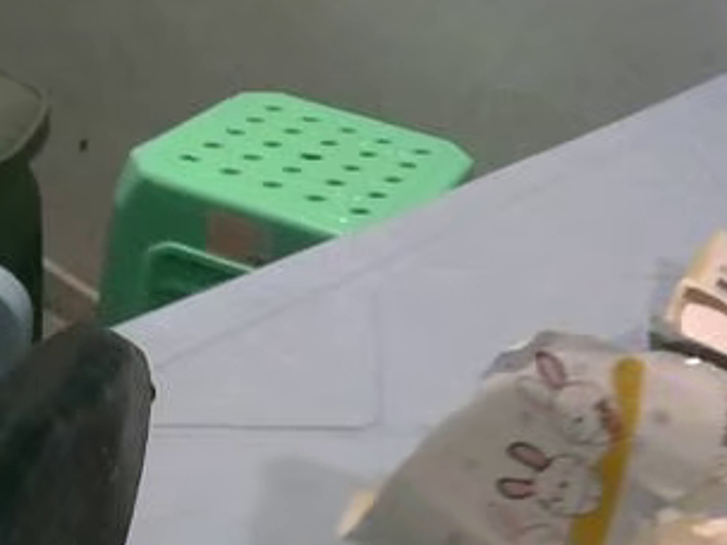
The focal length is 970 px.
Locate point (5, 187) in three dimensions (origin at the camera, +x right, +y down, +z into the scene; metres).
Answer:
(-0.338, -0.079, 0.925)

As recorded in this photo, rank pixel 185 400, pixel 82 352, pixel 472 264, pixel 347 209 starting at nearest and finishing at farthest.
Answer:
pixel 82 352 < pixel 185 400 < pixel 472 264 < pixel 347 209

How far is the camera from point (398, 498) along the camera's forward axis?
23.2cm

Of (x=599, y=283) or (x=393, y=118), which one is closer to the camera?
(x=599, y=283)

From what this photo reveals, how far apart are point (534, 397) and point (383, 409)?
0.101 meters

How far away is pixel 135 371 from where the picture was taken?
0.321ft

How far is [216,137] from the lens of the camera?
89.7cm

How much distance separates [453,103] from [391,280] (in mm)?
647

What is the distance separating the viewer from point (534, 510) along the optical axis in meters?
0.230

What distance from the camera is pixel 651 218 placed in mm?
519

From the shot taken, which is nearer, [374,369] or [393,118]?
[374,369]

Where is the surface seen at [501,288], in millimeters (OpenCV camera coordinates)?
(60, 7, 419)

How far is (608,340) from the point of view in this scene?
1.295ft

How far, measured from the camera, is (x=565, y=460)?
23.0 cm

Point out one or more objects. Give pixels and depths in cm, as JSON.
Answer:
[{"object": "crumpled wrapper", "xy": [563, 467], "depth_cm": 23.0}]

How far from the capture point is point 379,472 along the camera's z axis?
298mm

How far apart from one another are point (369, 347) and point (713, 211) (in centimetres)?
27.9

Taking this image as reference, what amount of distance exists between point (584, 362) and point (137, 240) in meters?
0.668
